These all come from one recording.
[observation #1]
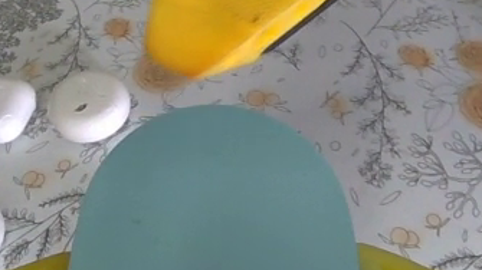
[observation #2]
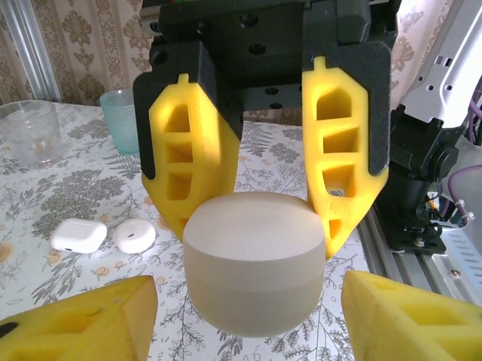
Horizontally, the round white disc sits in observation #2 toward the left.
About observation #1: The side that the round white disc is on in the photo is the left.
